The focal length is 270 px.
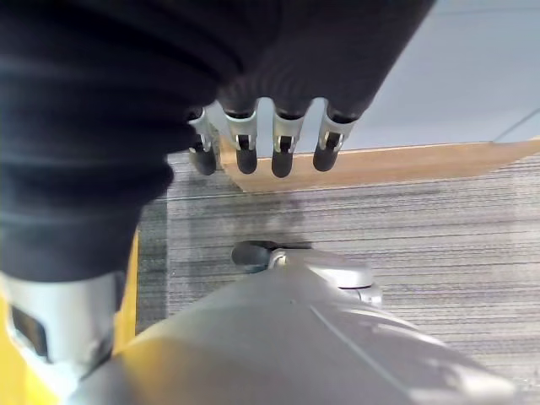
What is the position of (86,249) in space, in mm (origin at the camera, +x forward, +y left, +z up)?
(52, 33, -7)

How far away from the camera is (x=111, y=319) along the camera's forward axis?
0.077 metres

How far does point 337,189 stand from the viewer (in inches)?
23.11

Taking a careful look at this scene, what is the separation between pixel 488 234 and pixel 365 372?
2.082 feet

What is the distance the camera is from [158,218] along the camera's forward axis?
25.08 inches

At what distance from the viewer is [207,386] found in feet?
0.227

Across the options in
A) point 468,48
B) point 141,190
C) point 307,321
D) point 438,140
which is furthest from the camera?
point 438,140

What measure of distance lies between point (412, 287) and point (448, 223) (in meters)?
0.153

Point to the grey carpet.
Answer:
(423, 228)

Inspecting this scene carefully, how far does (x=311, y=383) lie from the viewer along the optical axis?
0.232ft

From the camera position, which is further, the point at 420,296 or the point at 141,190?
the point at 420,296

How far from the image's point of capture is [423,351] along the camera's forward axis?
0.326 ft

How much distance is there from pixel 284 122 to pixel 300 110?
3.8 cm

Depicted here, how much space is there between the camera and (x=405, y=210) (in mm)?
567

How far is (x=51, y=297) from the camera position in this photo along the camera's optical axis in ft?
0.173

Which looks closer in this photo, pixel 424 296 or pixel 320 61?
pixel 320 61

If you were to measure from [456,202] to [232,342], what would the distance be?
24.99 inches

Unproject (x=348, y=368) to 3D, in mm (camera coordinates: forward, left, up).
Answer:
(81, -27, -46)
